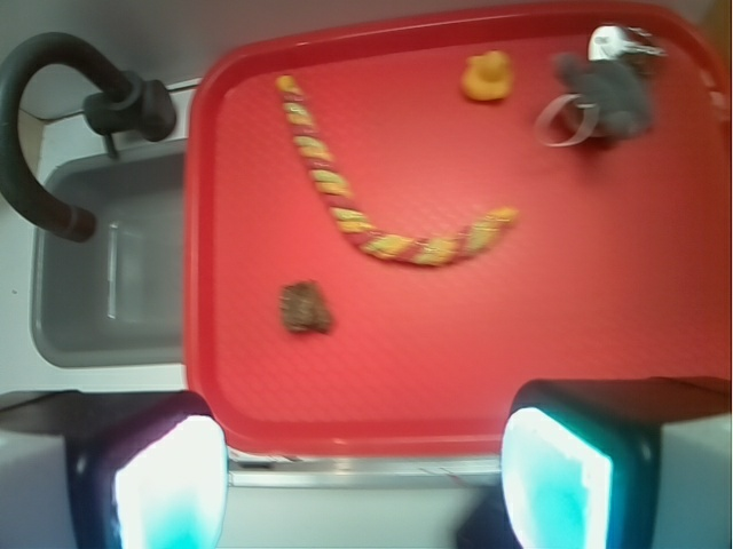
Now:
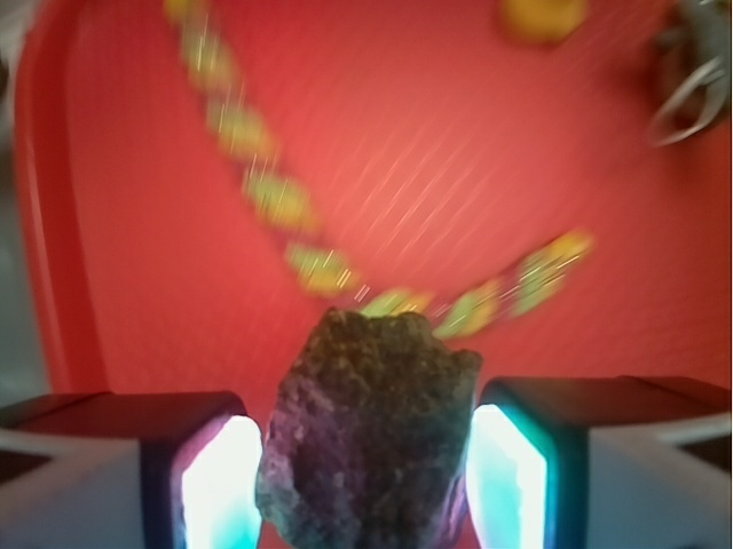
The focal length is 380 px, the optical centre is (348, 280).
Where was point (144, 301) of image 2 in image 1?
[250, 245]
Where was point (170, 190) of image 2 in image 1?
[272, 183]
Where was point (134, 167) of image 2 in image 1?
[253, 171]
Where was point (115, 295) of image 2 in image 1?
[233, 242]
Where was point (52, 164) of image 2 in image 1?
[208, 167]
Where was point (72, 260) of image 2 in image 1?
[213, 220]
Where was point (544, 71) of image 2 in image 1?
[488, 117]
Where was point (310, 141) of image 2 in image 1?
[351, 158]
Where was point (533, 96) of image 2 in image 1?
[480, 131]
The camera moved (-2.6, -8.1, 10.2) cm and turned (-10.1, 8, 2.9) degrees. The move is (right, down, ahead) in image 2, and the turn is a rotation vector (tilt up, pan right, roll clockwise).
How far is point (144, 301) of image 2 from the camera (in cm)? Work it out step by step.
Match in image 1: (250, 245)
Lens distortion: small
Without the rotation = (250, 245) rotated by (10.1, -8, -2.9) degrees = (183, 179)
Disparity in y = 179 - 301 = -122 px
Pixels from centre = 179 - 280 = -101 px
Depth = (focal length · move down - pixels from centre · move ahead) / disparity = (380 · (-8.1) - (-101) · 10.2) / (-122) = (-3078 - (-1030.2)) / (-122) = -2047.8 / (-122) = 16.8 cm
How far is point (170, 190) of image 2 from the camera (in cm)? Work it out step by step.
Match in image 1: (272, 183)
Lens distortion: small
Without the rotation = (272, 183) rotated by (10.1, -8, -2.9) degrees = (201, 107)
Disparity in y = 107 - 190 = -83 px
Pixels from centre = 107 - 280 = -173 px
Depth = (focal length · move down - pixels from centre · move ahead) / disparity = (380 · (-8.1) - (-173) · 10.2) / (-83) = (-3078 - (-1764.6)) / (-83) = -1313.4 / (-83) = 15.8 cm
